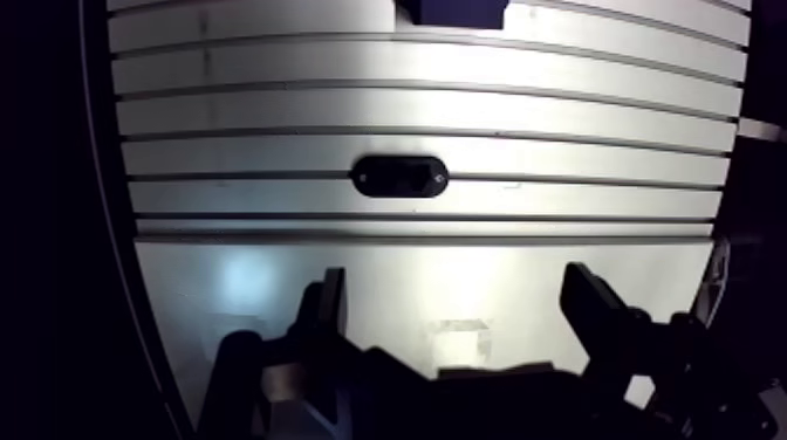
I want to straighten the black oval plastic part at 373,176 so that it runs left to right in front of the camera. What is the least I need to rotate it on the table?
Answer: about 1 deg
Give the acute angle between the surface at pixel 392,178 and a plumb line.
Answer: about 75 deg
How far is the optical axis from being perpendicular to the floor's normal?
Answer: about 67 deg
